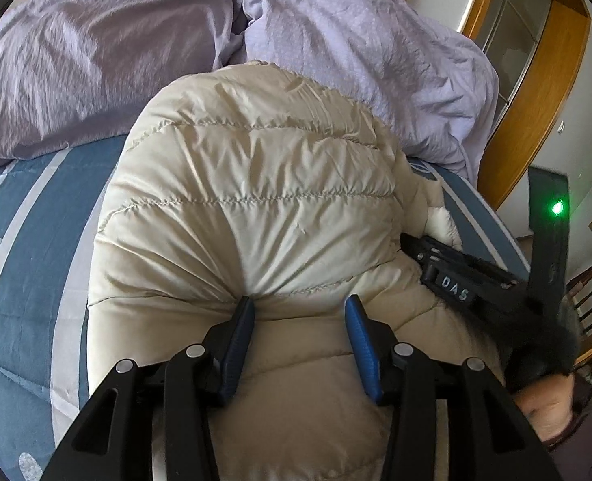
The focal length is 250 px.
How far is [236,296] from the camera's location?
117 mm

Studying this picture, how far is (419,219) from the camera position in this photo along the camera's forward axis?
8.21 inches

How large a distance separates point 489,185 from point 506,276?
4.688ft

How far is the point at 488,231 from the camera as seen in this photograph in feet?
1.119

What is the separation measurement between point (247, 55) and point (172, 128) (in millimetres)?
265

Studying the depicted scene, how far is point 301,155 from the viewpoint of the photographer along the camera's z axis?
0.395 ft

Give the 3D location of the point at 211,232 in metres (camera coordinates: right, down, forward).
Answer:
(-0.038, -0.003, 0.107)

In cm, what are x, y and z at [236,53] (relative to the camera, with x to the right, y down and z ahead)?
(-8.7, -27.0, 27.4)

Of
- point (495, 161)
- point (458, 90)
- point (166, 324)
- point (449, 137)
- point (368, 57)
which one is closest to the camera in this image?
point (166, 324)

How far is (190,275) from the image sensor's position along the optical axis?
10.3 centimetres

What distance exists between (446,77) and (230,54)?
1.259ft

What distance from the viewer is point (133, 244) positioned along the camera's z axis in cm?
9.8

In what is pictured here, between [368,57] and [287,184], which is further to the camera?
[368,57]

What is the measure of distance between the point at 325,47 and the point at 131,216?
1.077 ft

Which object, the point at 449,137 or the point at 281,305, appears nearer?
the point at 281,305

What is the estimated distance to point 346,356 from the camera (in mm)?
100

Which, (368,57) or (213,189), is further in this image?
(368,57)

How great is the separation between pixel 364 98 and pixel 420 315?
1.041 ft

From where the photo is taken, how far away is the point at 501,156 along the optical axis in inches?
39.52

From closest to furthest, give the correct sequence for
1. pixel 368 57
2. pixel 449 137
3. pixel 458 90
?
pixel 368 57 → pixel 458 90 → pixel 449 137

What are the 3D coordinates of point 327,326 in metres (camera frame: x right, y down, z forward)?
(0.015, 0.043, 0.118)

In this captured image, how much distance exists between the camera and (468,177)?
1.608 ft

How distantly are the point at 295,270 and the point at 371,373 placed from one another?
64 millimetres
